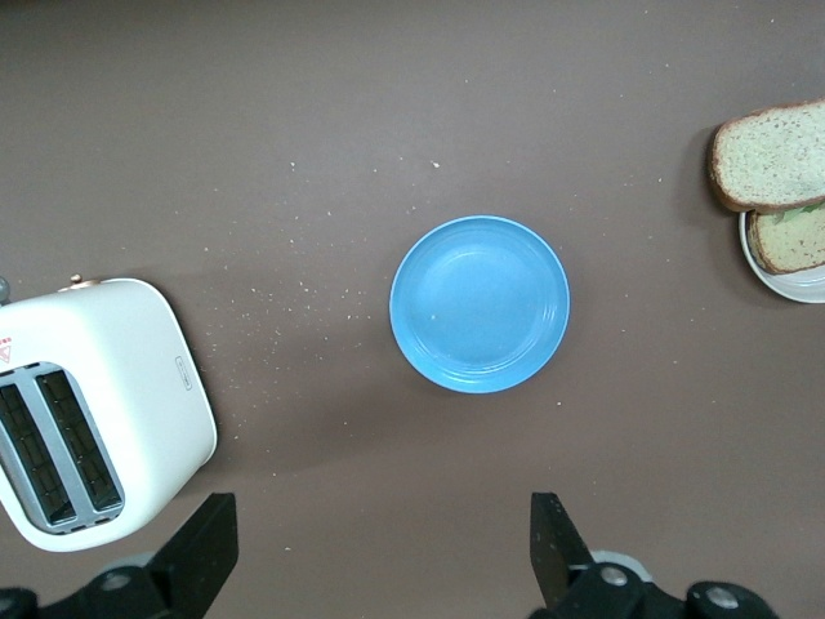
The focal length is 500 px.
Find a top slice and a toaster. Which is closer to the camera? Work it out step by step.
Top slice: at (768, 151), depth ≈ 51.8 cm
Toaster: at (107, 422), depth ≈ 41.3 cm
Compare the depths: 41.3 < 51.8
Closer: toaster
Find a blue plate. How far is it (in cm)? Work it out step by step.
Location: (480, 297)
Edge pixels: (389, 304), (569, 304)
Apparent size = 569 − 389 = 180 px
True size ≈ 19.8 cm
Depth = focal length × true size / apparent size = 500 × 19.8 / 180 = 55.0 cm
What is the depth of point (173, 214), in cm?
54.2
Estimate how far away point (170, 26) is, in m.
0.511
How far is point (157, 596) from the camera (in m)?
0.100
